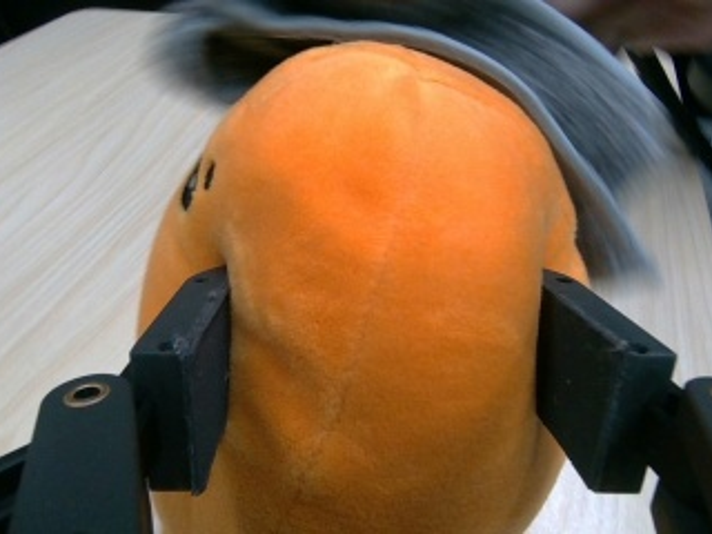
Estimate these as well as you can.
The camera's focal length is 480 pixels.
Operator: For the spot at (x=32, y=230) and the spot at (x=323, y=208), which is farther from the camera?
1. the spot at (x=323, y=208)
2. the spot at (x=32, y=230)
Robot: 2
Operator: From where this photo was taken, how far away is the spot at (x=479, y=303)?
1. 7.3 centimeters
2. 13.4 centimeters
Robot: 1
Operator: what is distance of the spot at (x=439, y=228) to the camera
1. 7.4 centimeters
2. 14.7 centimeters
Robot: 1
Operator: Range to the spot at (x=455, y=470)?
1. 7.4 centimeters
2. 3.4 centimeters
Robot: 1
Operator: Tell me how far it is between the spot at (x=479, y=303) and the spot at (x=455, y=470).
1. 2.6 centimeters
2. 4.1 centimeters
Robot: 1
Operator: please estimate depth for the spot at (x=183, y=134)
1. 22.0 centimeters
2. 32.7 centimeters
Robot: 2
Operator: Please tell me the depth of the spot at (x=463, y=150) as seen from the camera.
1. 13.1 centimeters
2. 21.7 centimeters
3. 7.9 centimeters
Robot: 3
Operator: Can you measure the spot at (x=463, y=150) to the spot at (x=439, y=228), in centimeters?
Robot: 1.5 centimeters.
